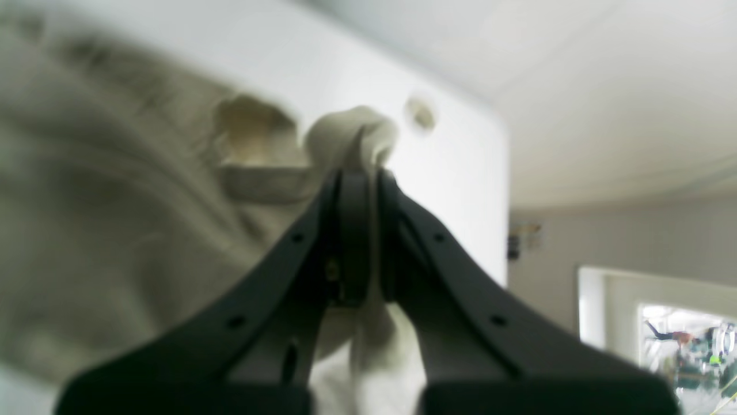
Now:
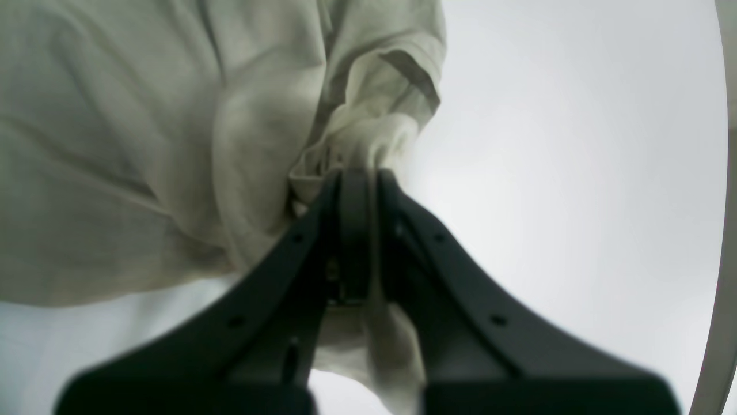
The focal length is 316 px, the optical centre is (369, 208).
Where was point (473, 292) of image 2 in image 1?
on the gripper
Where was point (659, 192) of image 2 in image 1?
hidden
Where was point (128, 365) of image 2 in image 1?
on the gripper
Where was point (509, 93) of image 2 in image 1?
hidden
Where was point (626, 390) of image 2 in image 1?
on the gripper
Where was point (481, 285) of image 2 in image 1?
on the gripper
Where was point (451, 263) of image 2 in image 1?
on the gripper
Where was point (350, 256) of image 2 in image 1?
on the gripper
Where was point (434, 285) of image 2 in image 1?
on the gripper
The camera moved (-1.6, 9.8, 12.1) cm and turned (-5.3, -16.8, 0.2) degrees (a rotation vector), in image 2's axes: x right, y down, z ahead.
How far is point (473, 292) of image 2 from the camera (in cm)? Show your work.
Match in image 1: it moves with the camera, so can't triangulate
Depth: about 6.6 cm
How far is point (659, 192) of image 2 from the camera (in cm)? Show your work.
Match in image 1: hidden, so can't triangulate
Depth: about 33.4 cm
